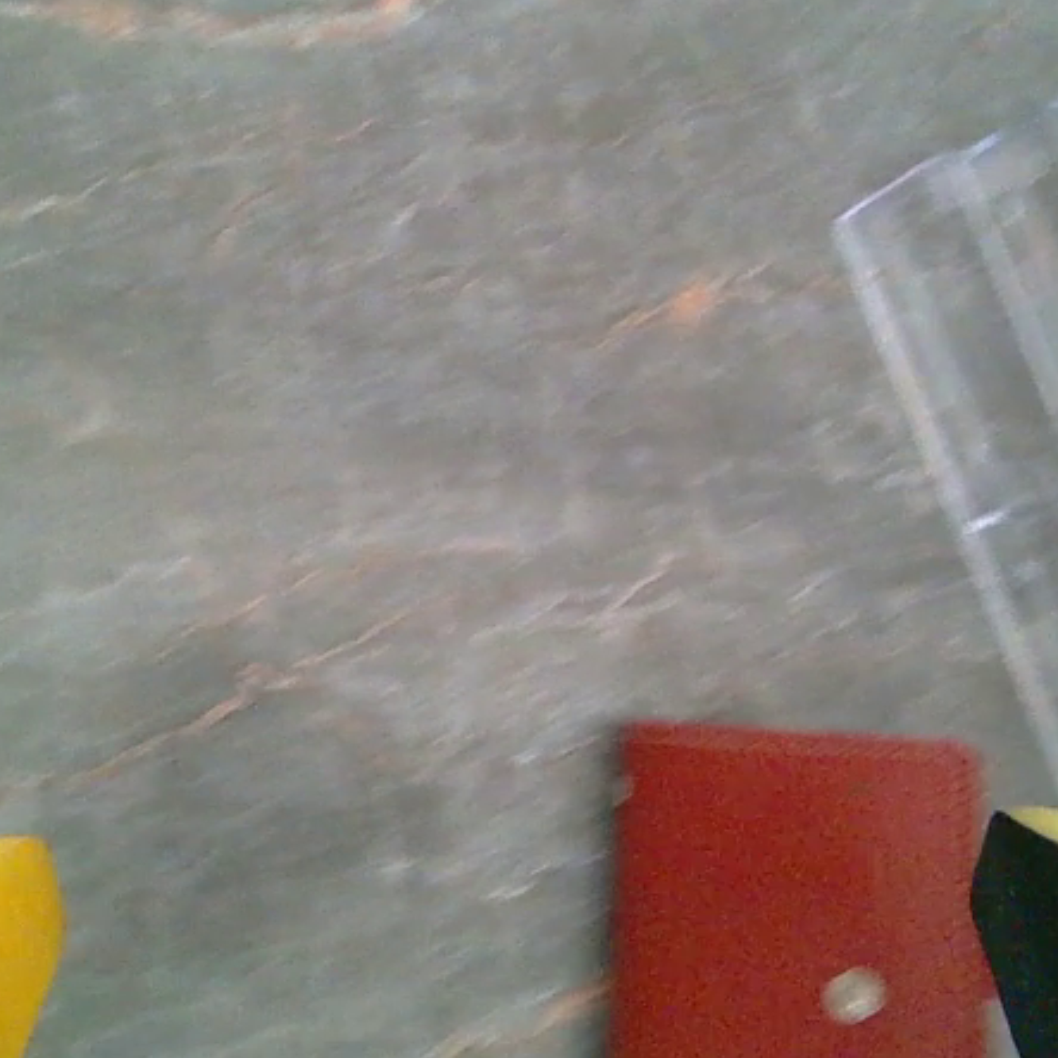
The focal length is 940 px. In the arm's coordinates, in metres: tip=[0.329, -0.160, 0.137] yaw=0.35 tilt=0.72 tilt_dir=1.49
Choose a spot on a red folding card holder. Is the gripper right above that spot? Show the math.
Red folding card holder: pixel (792, 932)
Going straight down, the gripper lands at: (327, 770)
Gap right in the image: about 0.096 m
Gap up in the image: about -0.035 m
Image right, in the arm's axes = (cos(yaw), sin(yaw)) = (cos(0.35), sin(0.35)) = (0.939, 0.343)
Image up, in the arm's axes = (-sin(yaw), cos(yaw)) = (-0.343, 0.939)
Move = gap right * image right + gap up * image up = 0.096 * (0.939, 0.343) + (-0.035) * (-0.343, 0.939) = (0.102, 0.000) m
Target = tip + move = (0.329, -0.160) + (0.102, 0.000) = (0.431, -0.160) m
Distance to move = sqrt(0.102^2 + 0.000^2) = 0.102 m
Lined up (within 0.02 m)? 0.102 >= 0.02, so no
